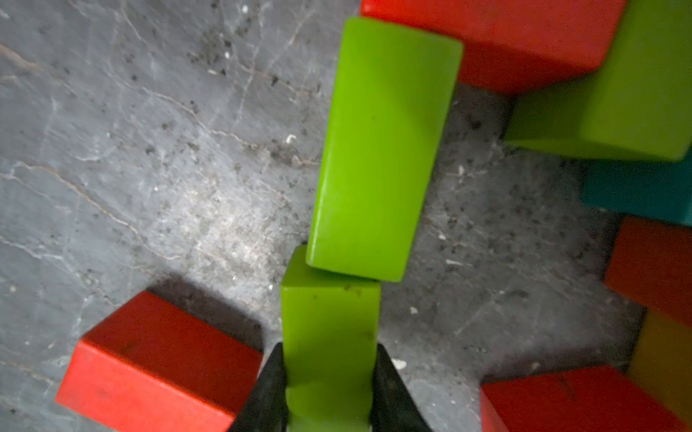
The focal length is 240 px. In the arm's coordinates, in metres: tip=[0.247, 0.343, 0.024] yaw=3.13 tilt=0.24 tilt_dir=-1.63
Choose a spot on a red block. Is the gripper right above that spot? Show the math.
Red block: at (159, 372)
Spot straight below the gripper: (336, 354)
Error right in the picture ≈ -0.061 m
Error up in the picture ≈ 0.002 m
Picture right, in the arm's axes = (cos(yaw), sin(yaw)) = (cos(3.13), sin(3.13)) = (-1.000, 0.012)
Picture up, in the arm's axes = (-sin(yaw), cos(yaw)) = (-0.012, -1.000)
Move = error right × picture right + error up × picture up = -0.061 × (-1.000, 0.012) + 0.002 × (-0.012, -1.000) = (0.061, -0.003) m
Goal = tip + move = (0.247, 0.343) + (0.061, -0.003) = (0.308, 0.340) m
Length of the move = √(0.061² + (-0.003)²) = 0.061 m
Lined up (within 0.02 m)? 0.061 ≥ 0.02, so no
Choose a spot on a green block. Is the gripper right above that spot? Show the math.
Green block: at (397, 69)
Spot straight below the gripper: (336, 354)
Error right in the picture ≈ 0.013 m
Error up in the picture ≈ 0.089 m
Picture right, in the arm's axes = (cos(yaw), sin(yaw)) = (cos(3.13), sin(3.13)) = (-1.000, 0.012)
Picture up, in the arm's axes = (-sin(yaw), cos(yaw)) = (-0.012, -1.000)
Move = error right × picture right + error up × picture up = 0.013 × (-1.000, 0.012) + 0.089 × (-0.012, -1.000) = (-0.014, -0.089) m
Goal = tip + move = (0.247, 0.343) + (-0.014, -0.089) = (0.233, 0.254) m
Length of the move = √((-0.014)² + (-0.089)²) = 0.090 m
Lined up (within 0.02 m)? 0.090 ≥ 0.02, so no
